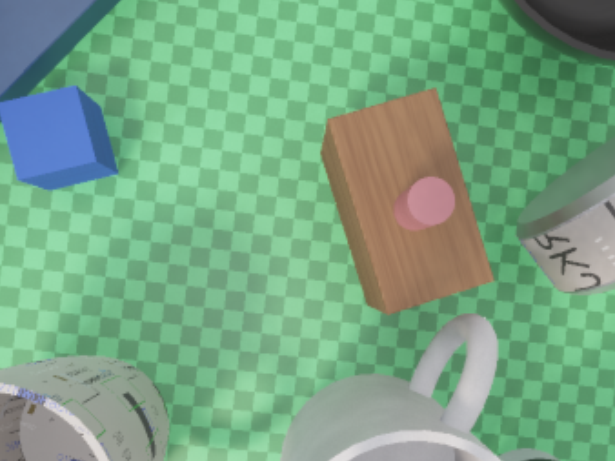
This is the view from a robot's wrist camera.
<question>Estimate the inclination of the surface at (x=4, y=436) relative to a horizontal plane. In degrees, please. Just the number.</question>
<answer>83</answer>
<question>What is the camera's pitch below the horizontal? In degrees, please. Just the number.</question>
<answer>86</answer>
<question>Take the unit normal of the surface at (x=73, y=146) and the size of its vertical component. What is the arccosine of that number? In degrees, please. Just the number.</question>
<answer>0</answer>
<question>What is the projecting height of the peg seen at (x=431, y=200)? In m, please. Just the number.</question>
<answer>0.026</answer>
